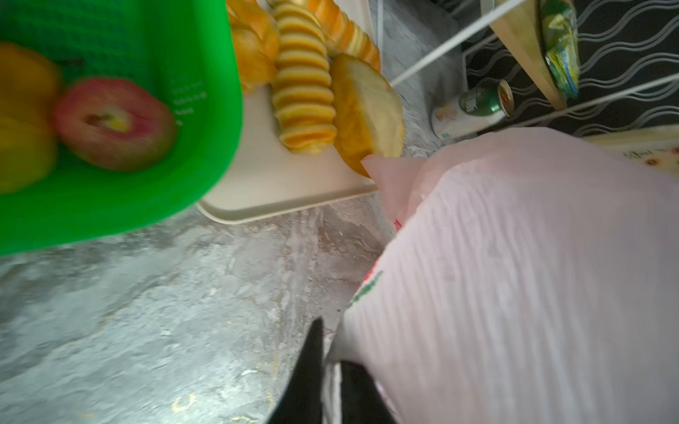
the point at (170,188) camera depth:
4.8 inches.
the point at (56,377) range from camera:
6.0 inches.
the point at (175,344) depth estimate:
7.5 inches.
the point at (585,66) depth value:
17.8 inches.
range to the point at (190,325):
7.7 inches.
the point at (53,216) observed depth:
3.8 inches.
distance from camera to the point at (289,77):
9.3 inches.
